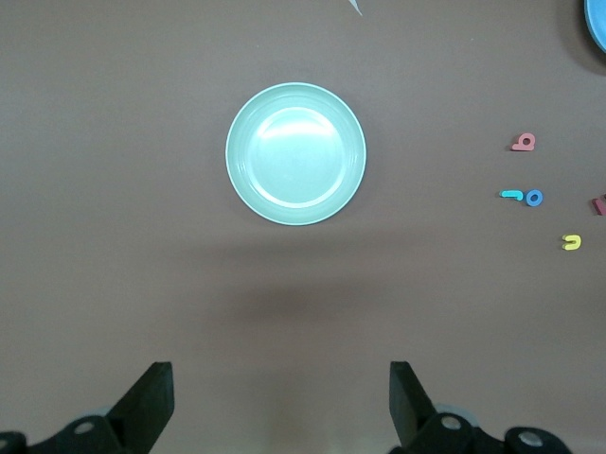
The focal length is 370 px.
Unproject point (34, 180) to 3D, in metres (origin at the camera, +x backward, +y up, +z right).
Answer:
(-0.541, 0.076, -0.404)

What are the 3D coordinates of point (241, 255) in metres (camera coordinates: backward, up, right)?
(-0.566, -0.038, -0.099)

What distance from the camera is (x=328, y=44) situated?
0.51 meters

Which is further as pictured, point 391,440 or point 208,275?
point 391,440

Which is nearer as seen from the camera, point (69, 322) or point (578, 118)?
point (578, 118)

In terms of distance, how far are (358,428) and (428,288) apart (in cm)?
27.3

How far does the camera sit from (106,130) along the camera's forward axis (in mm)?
529

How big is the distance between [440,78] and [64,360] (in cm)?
73.4

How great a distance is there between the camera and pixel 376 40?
0.51 meters

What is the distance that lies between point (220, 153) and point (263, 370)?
0.35m

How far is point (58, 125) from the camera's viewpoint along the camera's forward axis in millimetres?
526

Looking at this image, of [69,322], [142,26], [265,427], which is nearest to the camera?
[142,26]

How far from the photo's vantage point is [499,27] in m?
0.51

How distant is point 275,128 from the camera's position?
525mm

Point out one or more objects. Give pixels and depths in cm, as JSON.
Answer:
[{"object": "green plate", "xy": [295, 153], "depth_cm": 53.3}]

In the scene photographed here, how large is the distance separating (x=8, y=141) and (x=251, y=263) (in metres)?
0.39

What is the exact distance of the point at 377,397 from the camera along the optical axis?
615 mm

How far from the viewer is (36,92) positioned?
20.36 inches
